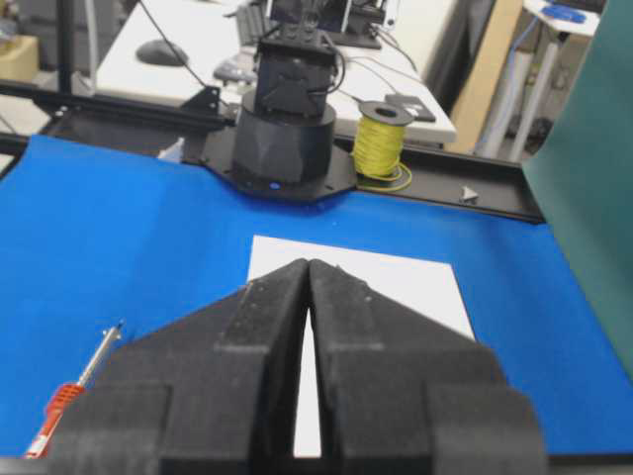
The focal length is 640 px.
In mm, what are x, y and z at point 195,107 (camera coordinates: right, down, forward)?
(-171, -204, 941)

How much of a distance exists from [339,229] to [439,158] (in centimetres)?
26.8

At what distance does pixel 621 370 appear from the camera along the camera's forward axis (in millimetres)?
598

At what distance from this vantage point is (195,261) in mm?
639

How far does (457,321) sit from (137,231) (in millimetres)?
336

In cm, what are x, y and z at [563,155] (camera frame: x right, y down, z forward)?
(30.3, -11.0, 77.7)

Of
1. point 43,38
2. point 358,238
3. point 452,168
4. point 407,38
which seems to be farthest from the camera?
point 43,38

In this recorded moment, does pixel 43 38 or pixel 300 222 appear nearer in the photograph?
pixel 300 222

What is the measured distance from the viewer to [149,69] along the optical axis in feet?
3.700

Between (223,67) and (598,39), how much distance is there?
2.144 feet

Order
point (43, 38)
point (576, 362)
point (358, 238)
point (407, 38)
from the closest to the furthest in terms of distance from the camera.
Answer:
point (576, 362), point (358, 238), point (407, 38), point (43, 38)

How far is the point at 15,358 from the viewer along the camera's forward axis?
0.498m

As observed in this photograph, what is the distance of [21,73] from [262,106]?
219.1 cm

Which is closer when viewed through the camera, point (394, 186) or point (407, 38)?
point (394, 186)

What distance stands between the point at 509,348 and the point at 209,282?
29.0 cm

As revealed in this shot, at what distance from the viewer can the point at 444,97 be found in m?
2.227

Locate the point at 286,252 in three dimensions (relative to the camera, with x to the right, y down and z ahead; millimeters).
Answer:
(-27, 6, 672)

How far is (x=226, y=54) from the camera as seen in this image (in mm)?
1285

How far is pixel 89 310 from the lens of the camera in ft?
1.829

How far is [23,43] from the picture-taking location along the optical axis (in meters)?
2.555

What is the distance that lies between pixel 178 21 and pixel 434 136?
2.238ft

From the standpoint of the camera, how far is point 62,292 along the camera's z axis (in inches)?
22.47

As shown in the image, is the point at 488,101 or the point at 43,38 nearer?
the point at 488,101
